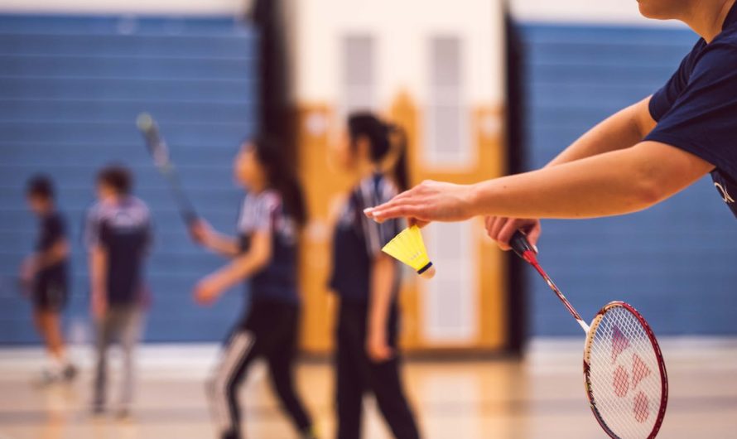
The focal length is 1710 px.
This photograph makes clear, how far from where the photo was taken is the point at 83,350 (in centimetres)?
1879

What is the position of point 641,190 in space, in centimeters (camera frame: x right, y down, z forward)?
(47, -5, 296)

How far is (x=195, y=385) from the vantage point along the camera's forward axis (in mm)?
15970

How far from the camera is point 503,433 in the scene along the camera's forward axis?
35.7 ft

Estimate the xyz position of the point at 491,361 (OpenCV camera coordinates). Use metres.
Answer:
(1.37, 1.58, 19.06)

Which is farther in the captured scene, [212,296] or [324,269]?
[324,269]

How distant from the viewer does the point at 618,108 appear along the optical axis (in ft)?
66.3

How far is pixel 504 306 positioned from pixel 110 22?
5517 millimetres

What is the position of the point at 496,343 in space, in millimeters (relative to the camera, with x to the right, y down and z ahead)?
(1464, 1417, 19608)

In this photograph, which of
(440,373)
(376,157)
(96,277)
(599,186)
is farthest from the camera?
(440,373)

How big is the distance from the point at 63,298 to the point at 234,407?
8719 millimetres

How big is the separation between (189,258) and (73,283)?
1291mm

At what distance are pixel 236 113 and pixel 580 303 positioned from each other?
4.56 meters

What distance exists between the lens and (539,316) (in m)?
19.6

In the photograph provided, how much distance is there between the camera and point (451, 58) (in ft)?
64.2

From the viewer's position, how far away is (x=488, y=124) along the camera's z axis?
19519 mm

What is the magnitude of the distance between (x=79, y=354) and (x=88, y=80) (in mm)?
3009

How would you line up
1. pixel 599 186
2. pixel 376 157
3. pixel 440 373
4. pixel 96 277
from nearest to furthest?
pixel 599 186 < pixel 376 157 < pixel 96 277 < pixel 440 373

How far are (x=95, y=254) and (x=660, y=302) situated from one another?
8842mm

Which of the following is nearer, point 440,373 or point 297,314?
point 297,314

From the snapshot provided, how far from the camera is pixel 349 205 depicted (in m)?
8.39

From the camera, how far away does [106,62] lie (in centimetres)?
1892
